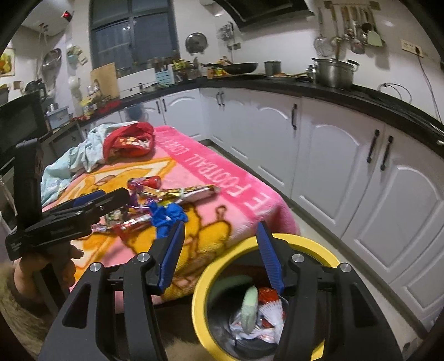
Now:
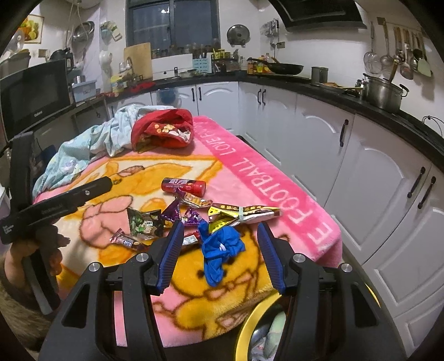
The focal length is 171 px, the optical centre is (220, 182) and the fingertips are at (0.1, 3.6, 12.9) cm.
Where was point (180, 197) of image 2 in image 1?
[140, 190]
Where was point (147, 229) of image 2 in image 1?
[116, 217]
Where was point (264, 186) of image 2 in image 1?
[209, 172]
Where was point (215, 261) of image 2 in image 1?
[162, 229]
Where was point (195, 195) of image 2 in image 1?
[152, 187]
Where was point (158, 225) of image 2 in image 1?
[124, 211]
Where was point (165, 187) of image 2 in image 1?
[129, 186]
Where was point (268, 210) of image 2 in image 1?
[204, 187]
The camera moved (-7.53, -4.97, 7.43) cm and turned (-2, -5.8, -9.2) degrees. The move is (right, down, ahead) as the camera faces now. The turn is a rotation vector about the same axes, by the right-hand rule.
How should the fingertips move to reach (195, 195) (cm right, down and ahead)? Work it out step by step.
In image 1: (152, 187)
Lens distortion: too large to triangulate
Estimated depth ≈ 33.4 cm
Right of the camera = (x - centre x) × depth / focal length = (195 - 220) × 33.4 / 171 = -4.9 cm
Down from the camera = (y - centre y) × depth / focal length = (195 - 182) × 33.4 / 171 = 2.5 cm
From the fingertips = (right, down, depth) - fingertips = (-4.9, 2.5, 33.4) - (0.1, 3.6, 12.9) = (-5.0, -1.1, 20.5) cm
Between the fingers? no
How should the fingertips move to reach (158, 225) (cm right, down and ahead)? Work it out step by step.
In image 1: (124, 211)
Lens distortion: large, but it mostly cancels out here
Corrected for the turn = (124, 211) rotated by (2, 5.8, 9.2) degrees = (143, 190)
Shift in y = 190 - 225 = -35 px
Pixels from centre = 190 - 182 = 8 px
Depth = (focal length × move down - pixels from centre × move ahead) / shift = (171 × (-4.97) - 8 × 7.43) / (-35) = (-849.87 - 59.44) / (-35) = -909.31 / (-35) = 26.0 cm
Right of the camera ≈ -10.1 cm
Down from the camera ≈ 7.0 cm
From the fingertips = (right, down, depth) - fingertips = (-10.1, 7.0, 26.0) - (0.1, 3.6, 12.9) = (-10.2, 3.4, 13.1) cm
Between the fingers? no
